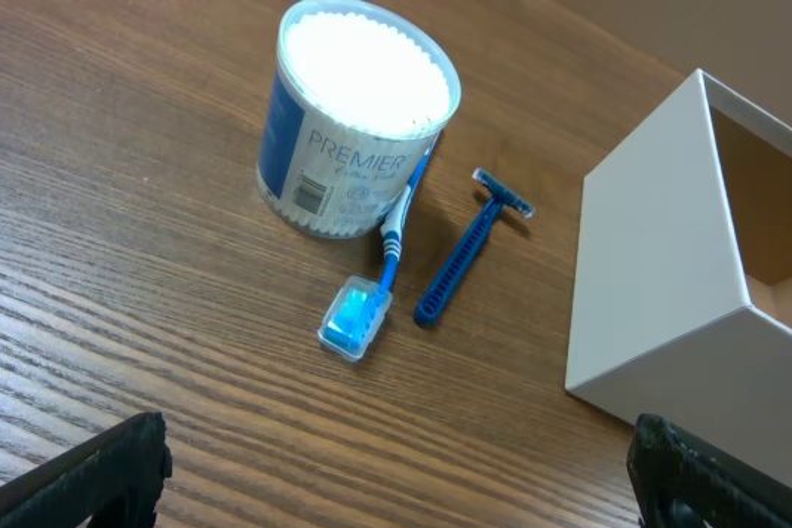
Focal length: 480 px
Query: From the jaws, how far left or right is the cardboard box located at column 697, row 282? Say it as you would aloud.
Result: twelve centimetres to the right
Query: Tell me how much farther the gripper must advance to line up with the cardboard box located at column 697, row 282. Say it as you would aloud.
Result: eleven centimetres
